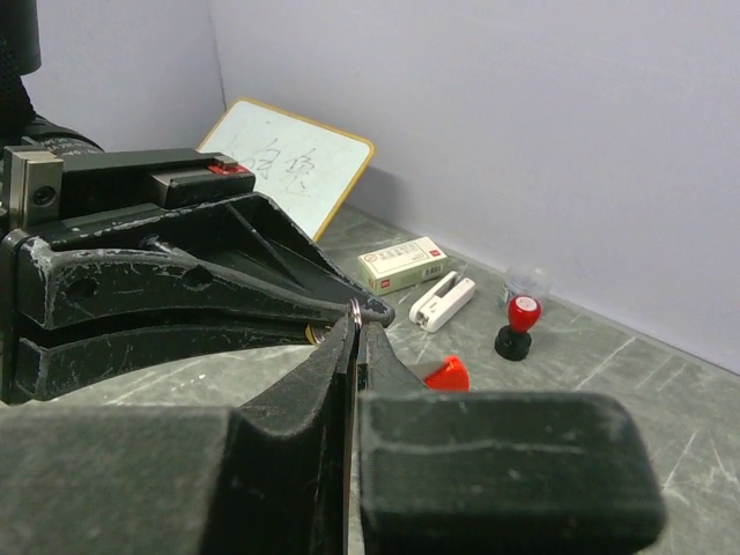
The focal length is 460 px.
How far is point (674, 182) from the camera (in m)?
0.504
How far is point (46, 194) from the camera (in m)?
0.123
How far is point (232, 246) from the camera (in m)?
0.181
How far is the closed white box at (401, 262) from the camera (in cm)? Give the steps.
Real size: about 6.1 cm
Edges: (396, 245), (408, 286)
Size in pixels = sqrt((408 - 396)^2 + (286 - 245)^2) = 43 px
Depth = focal length * real size / size in pixels = 460 * 6.1 / 43 = 65.3 cm
